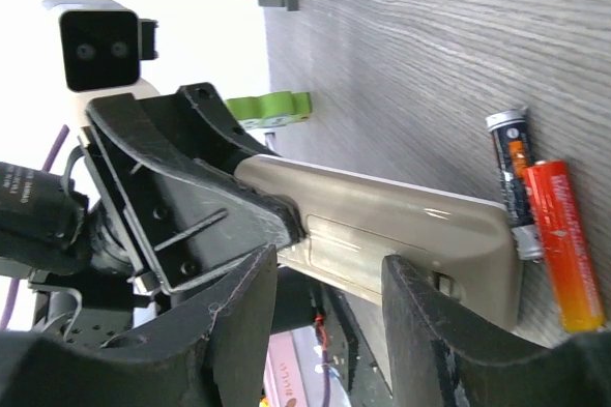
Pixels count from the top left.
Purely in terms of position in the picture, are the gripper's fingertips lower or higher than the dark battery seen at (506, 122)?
Lower.
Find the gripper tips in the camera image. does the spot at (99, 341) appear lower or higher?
Lower.
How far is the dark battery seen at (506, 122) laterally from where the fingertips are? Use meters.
Right 0.051 meters.
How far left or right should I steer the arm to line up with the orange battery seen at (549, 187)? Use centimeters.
Right 5.7 centimeters.
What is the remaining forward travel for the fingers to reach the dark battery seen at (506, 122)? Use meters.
Around 0.017 meters.
